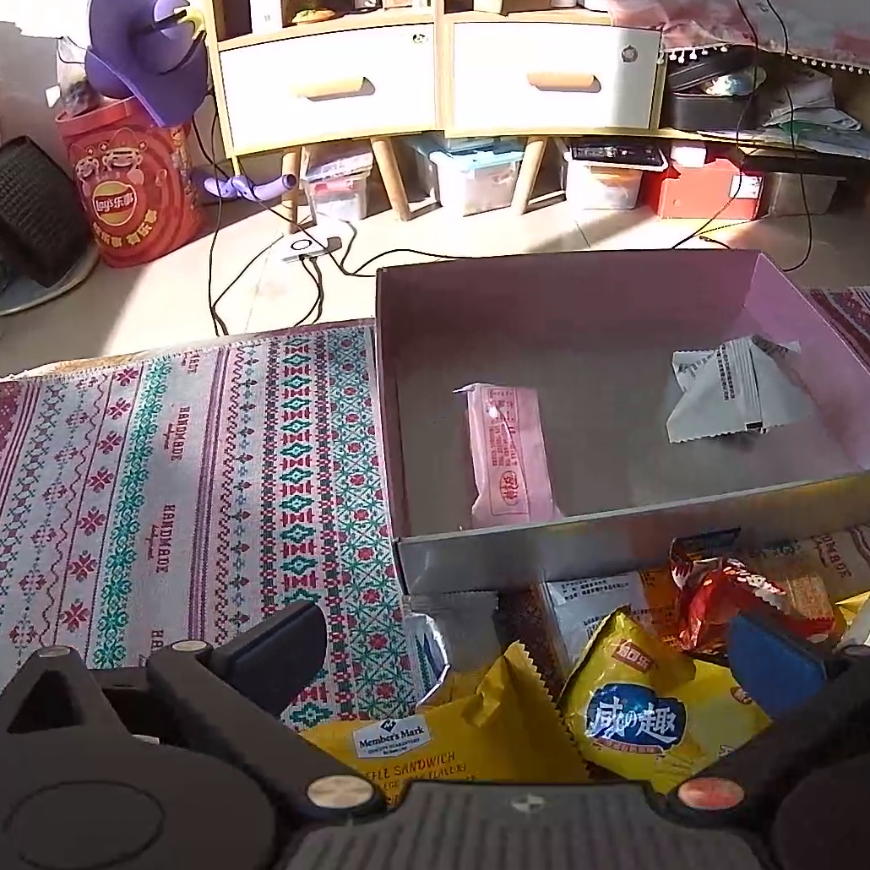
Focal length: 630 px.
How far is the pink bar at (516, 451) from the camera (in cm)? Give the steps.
Real size ≈ 3.1 cm
Edges: (472, 457), (544, 448)
Size in the image = √((544 − 472)² + (457 − 448)²) = 73 px
Distance = focal length × real size ÷ size in the image = 630 × 3.1 ÷ 73 = 26.8 cm
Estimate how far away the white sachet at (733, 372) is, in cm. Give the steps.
Real size ≈ 4.5 cm
Edges: (729, 340), (741, 432)
Size in the image = √((741 − 729)² + (432 − 340)²) = 93 px
Distance = focal length × real size ÷ size in the image = 630 × 4.5 ÷ 93 = 30.5 cm
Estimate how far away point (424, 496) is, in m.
0.286
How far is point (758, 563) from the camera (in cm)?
25.1
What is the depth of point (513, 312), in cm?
37.9
